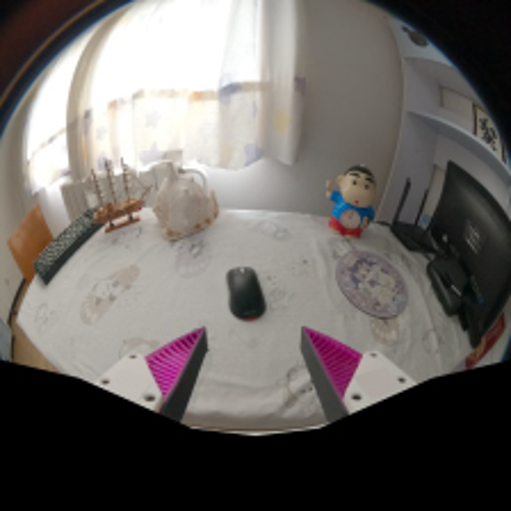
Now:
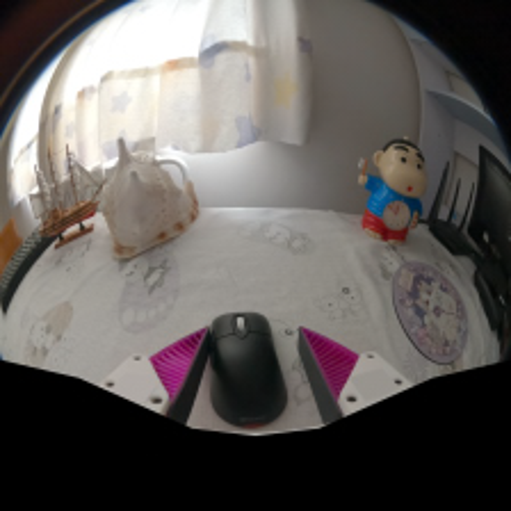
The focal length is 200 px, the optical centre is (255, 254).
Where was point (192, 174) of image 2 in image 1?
[211, 182]
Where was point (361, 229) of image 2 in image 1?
[327, 227]
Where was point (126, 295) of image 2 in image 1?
[179, 259]
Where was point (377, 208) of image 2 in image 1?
[336, 214]
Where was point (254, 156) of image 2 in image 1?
[257, 170]
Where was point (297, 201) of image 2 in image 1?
[289, 204]
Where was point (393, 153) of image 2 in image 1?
[348, 178]
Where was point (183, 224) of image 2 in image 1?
[210, 219]
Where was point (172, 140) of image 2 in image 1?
[197, 156]
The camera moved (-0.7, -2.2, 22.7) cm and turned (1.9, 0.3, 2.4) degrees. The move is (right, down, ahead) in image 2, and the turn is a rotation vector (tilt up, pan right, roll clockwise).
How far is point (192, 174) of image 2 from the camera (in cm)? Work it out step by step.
Match in image 1: (211, 182)
Lens distortion: too large to triangulate
Estimated depth ≈ 61.1 cm
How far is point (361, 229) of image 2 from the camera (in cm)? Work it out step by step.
Match in image 1: (327, 227)
Lens distortion: too large to triangulate
Estimated depth ≈ 38.7 cm
